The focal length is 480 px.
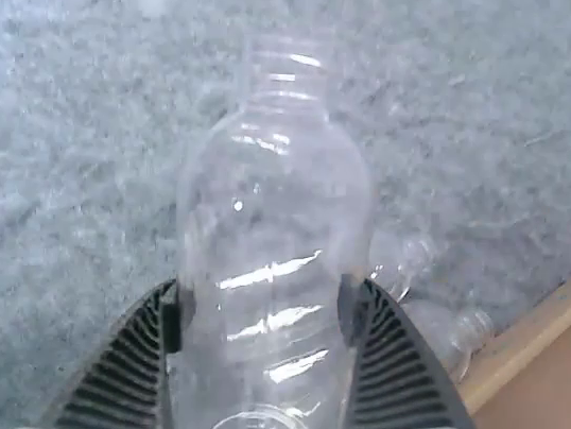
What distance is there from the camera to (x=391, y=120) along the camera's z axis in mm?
292

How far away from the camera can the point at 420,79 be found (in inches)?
12.12

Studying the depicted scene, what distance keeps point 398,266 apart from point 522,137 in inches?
4.97

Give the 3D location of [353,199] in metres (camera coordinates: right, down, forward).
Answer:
(0.036, -0.008, 0.249)

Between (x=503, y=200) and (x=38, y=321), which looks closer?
(x=38, y=321)

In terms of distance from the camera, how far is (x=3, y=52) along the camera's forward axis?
0.27 meters

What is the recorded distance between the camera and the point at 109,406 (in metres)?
0.09

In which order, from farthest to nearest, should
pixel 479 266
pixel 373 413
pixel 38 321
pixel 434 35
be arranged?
pixel 434 35 → pixel 479 266 → pixel 38 321 → pixel 373 413

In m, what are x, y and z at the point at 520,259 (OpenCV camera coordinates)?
(0.132, 0.025, 0.268)

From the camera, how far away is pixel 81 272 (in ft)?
0.76

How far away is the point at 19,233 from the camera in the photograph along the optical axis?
0.24 metres

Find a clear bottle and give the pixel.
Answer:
[273, 226]

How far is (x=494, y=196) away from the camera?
0.28 metres

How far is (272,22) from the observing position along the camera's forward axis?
30.8 cm

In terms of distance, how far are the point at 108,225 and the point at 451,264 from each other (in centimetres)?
18.2

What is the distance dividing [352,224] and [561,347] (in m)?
0.13

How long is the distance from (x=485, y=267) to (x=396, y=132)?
0.09 meters
